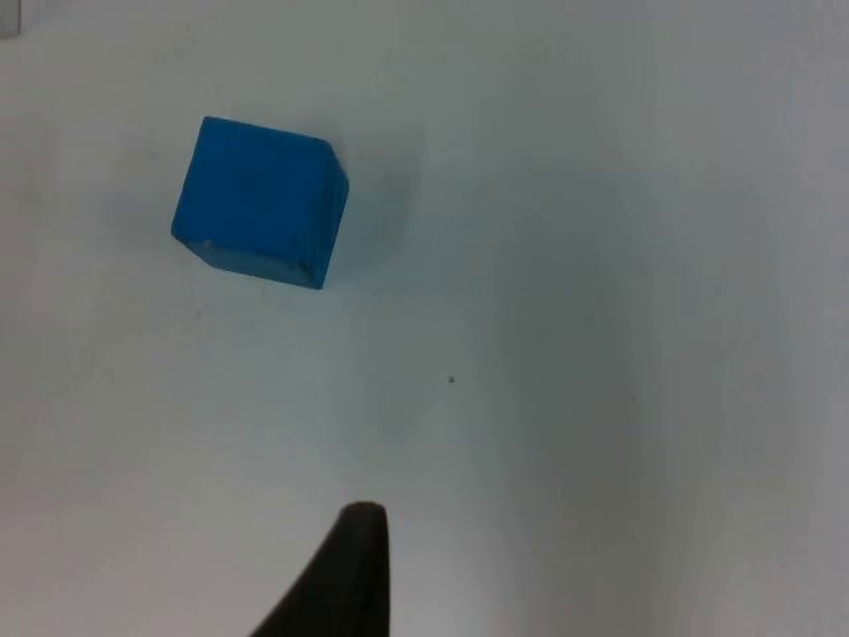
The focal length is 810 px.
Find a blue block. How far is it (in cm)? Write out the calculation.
Position in the image: (263, 198)
Opposite edges: (185, 182), (340, 221)
Size in the image = sqrt((340 - 185)**2 + (221 - 182)**2) = 160 px
Actual size ~ 6.6 cm
Depth = focal length * actual size / size in the image = 810 * 6.6 / 160 = 33.4 cm
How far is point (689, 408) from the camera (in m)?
0.330
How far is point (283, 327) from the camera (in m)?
0.348
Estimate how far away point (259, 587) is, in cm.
32.9
